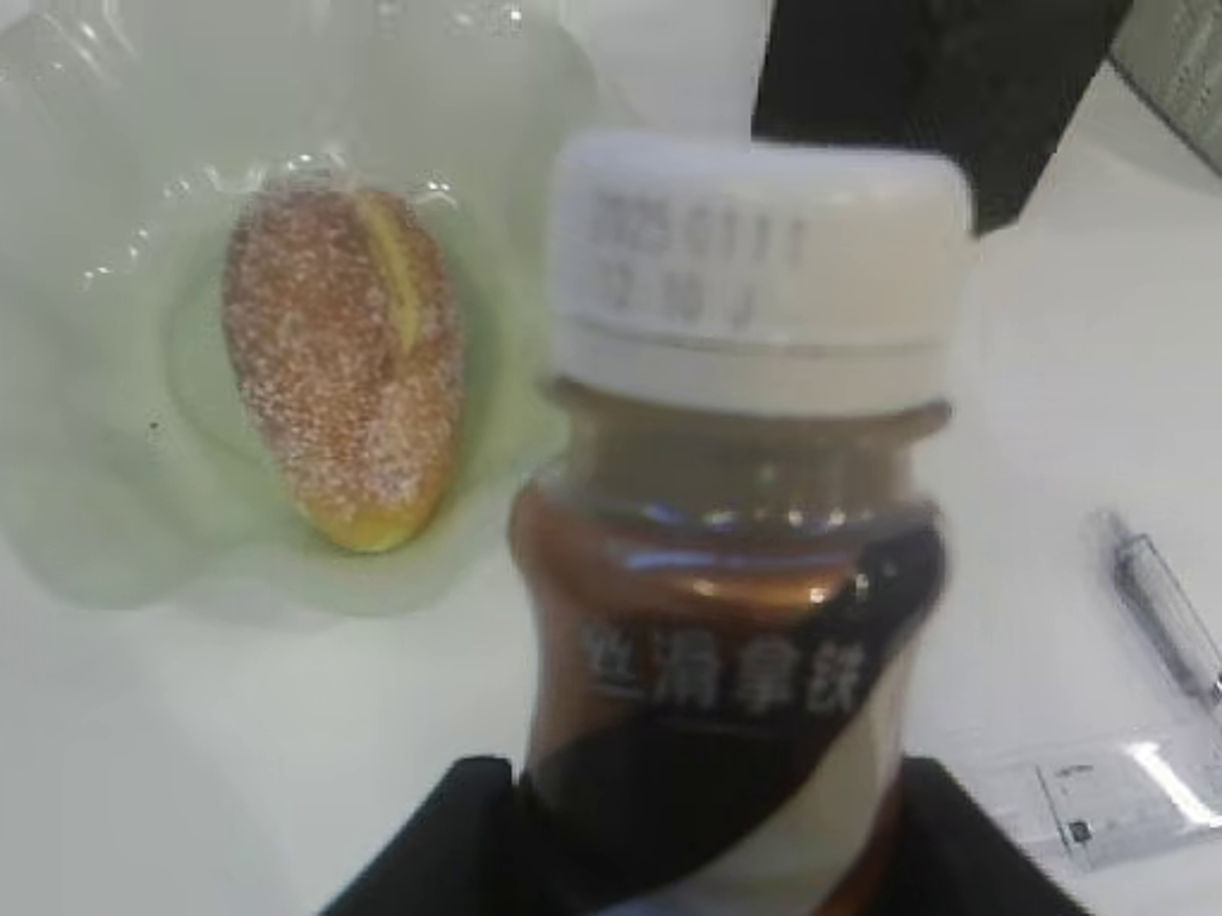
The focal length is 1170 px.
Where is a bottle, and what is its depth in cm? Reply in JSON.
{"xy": [730, 551], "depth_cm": 8.1}
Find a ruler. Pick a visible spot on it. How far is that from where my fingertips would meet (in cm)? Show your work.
Where the fingertips would meet: pixel (698, 845), depth ≈ 12.0 cm
Ruler: pixel (1144, 795), depth ≈ 33.7 cm
Forward = object depth − fingertip depth = 33.7 − 12.0 = 21.7 cm
Right of the fingertips ≈ 13.1 cm
Down from the fingertips ≈ 4.2 cm
Distance = √(forward² + right² + down²) = √(21.7² + 13.1² + 4.2²) = 25.7 cm
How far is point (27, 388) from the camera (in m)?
0.326
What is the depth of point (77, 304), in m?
0.355
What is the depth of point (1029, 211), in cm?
42.1
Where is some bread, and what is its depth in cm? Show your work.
Position in the image: (343, 324)
Edge pixels: (313, 180), (387, 548)
Span in pixels = √((387 − 313)² + (548 − 180)²) = 375 px
Physical span ≈ 10.3 cm
Depth = focal length × physical span / span in pixels = 1170 × 10.3 / 375 = 32.1 cm
